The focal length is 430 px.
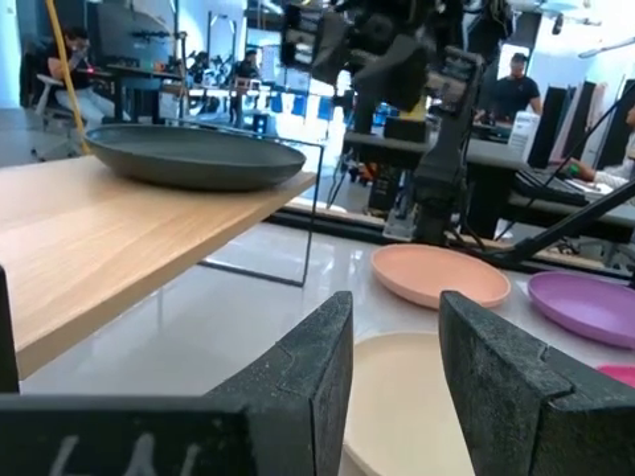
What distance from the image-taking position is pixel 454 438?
13.09 inches

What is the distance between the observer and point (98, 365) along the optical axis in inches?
15.09

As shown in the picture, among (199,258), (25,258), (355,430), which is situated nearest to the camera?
(25,258)

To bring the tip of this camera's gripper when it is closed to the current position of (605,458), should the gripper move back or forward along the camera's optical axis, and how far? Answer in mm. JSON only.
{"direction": "back", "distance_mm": 66}

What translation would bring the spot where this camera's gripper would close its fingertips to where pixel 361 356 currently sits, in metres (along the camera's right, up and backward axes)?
(0.023, -0.094, -0.301)

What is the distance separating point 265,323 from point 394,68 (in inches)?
11.41

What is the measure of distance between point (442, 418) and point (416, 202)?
450 mm

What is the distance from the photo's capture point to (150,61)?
3.859m

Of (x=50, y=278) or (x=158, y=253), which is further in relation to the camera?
(x=158, y=253)

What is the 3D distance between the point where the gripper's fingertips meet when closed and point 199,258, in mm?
191

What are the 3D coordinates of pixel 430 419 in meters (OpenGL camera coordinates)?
(0.094, -0.151, -0.347)

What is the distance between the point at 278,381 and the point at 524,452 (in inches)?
1.49

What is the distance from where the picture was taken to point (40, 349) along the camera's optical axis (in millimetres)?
166

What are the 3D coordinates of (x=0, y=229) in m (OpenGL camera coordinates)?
(-0.176, 0.005, -0.255)

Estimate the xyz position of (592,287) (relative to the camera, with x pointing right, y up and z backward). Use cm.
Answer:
(42.9, -7.7, -62.7)

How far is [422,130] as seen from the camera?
1077 millimetres

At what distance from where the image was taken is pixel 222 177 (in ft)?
1.178

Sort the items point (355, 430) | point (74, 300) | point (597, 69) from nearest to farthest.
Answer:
point (74, 300)
point (355, 430)
point (597, 69)

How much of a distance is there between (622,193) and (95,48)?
403.6cm

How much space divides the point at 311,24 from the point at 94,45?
397.6 centimetres

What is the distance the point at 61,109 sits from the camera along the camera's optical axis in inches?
152.38

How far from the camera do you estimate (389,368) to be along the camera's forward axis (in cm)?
40.2

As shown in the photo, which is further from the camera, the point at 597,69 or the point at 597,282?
the point at 597,69

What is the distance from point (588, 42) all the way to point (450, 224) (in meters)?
4.245

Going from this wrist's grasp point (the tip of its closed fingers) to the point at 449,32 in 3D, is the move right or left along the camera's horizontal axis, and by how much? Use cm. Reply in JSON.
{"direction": "right", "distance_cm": 12.7}

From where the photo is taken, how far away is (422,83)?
1.211 feet

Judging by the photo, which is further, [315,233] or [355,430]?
[315,233]
